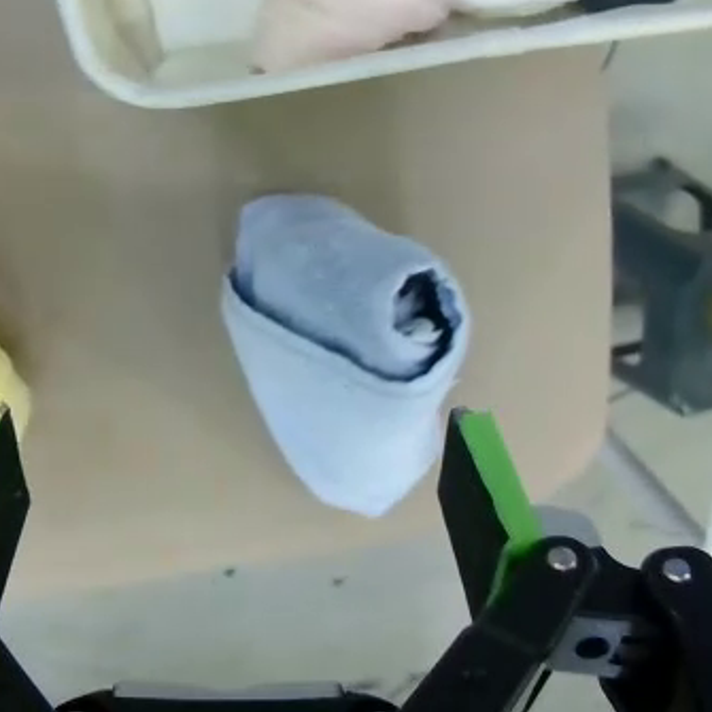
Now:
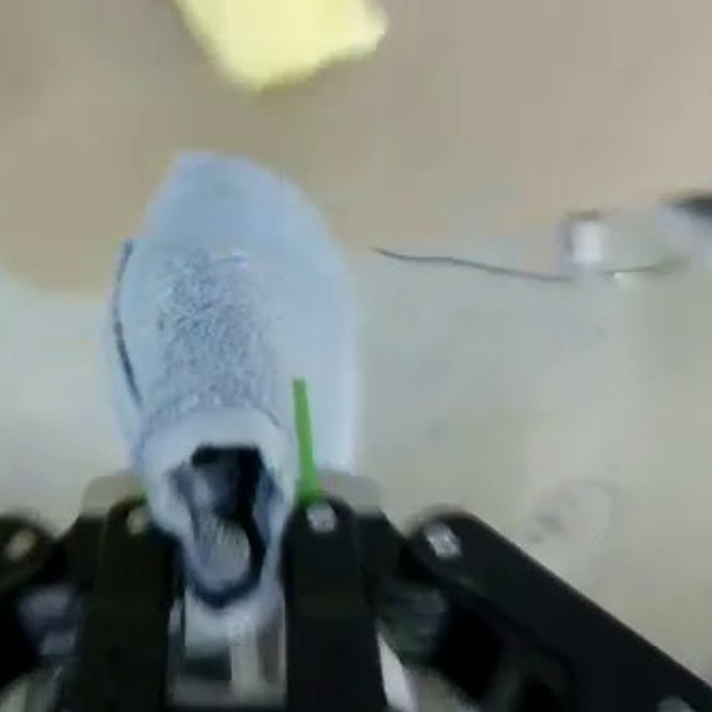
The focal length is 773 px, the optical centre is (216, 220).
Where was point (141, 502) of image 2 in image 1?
on the gripper
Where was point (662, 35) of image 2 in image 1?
hidden
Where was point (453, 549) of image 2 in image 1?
on the gripper
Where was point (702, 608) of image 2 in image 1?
out of view
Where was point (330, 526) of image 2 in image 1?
on the gripper
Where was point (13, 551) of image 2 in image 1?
on the gripper
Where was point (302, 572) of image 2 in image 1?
on the gripper
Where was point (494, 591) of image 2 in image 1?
on the gripper
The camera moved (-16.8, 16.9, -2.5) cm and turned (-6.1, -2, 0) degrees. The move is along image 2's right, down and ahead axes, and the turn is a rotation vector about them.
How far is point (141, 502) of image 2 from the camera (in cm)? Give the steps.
Match in image 1: it moves with the camera, so can't triangulate
Depth by eye ≈ 10.8 cm
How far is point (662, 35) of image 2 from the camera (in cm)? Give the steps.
Match in image 1: hidden, so can't triangulate
Depth by eye ≈ 45.1 cm
